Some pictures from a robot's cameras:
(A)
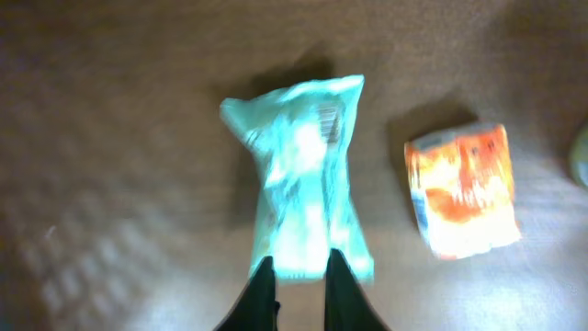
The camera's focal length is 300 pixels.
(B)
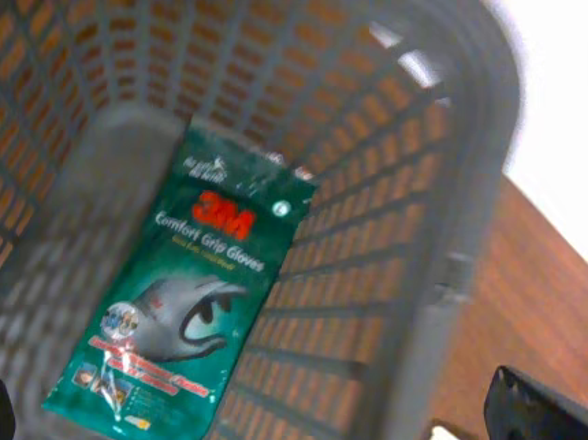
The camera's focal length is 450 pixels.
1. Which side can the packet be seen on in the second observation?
left
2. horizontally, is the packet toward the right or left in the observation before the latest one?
right
